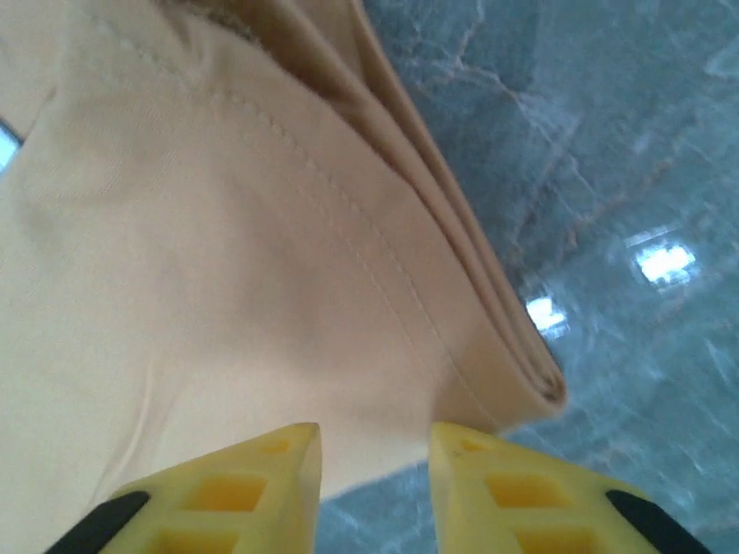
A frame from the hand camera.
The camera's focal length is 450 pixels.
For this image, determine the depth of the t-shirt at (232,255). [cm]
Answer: Approximately 10.1 cm
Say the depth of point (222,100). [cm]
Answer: Approximately 8.7 cm
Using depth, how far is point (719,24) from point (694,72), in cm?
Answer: Approximately 0.7 cm
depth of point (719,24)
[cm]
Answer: Approximately 7.2 cm
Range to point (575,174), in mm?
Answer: Approximately 85 mm
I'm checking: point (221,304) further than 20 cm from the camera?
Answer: No
